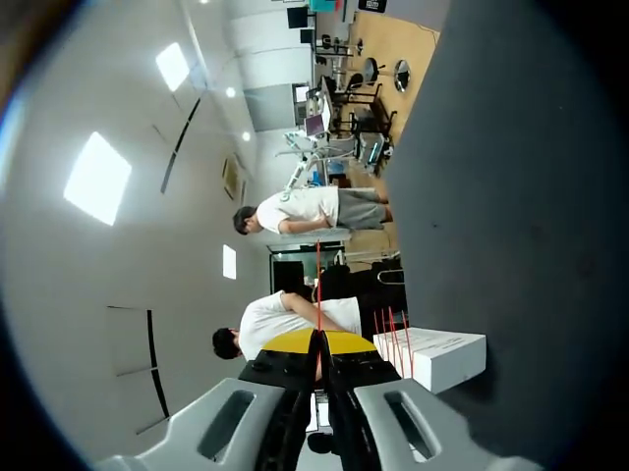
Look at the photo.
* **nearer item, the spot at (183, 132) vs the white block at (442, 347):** the white block at (442, 347)
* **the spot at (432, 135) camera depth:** 0.33 m
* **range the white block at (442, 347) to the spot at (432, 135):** 0.38 m
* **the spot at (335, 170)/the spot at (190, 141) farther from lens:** the spot at (335, 170)
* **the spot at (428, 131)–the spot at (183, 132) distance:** 2.89 m
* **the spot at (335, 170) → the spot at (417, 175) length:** 4.38 m
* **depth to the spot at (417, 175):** 0.42 m
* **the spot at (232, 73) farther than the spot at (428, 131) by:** 2.75 m
